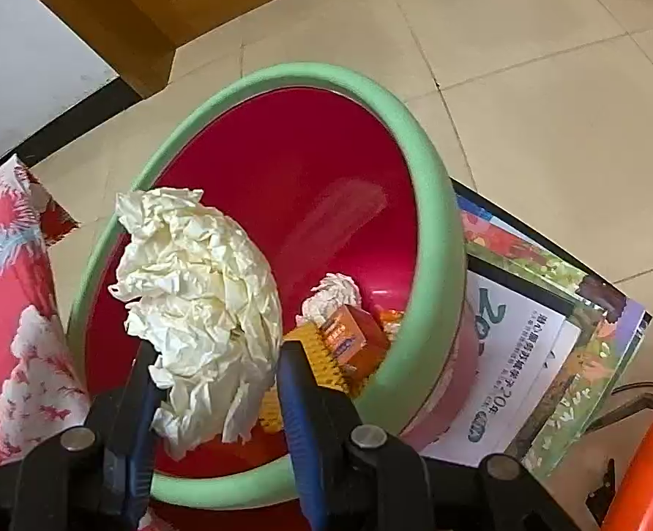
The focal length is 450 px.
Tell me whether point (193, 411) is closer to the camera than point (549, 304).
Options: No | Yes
Yes
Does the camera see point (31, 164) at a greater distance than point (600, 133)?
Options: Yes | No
Yes
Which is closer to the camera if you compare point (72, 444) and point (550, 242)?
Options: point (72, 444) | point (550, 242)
point (72, 444)
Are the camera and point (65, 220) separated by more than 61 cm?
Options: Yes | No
No
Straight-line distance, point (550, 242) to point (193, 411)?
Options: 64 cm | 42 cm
42 cm
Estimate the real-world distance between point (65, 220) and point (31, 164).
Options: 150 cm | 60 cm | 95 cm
150 cm
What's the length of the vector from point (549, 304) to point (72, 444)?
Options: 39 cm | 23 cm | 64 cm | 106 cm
39 cm
